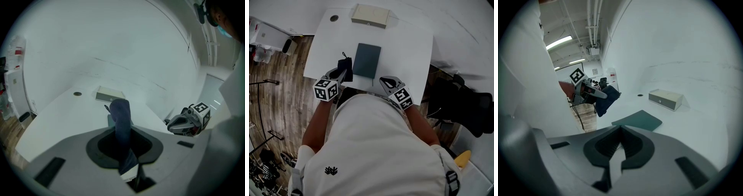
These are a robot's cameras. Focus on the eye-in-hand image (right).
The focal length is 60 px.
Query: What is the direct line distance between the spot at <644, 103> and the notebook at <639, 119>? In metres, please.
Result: 0.194 m
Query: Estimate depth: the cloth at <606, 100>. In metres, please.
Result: 0.251 m
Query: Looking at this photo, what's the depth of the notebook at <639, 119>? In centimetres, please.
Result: 28.4 cm
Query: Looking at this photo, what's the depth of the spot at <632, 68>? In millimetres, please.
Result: 790 mm
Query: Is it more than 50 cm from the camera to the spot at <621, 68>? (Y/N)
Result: Y
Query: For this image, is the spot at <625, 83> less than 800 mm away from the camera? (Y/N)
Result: N
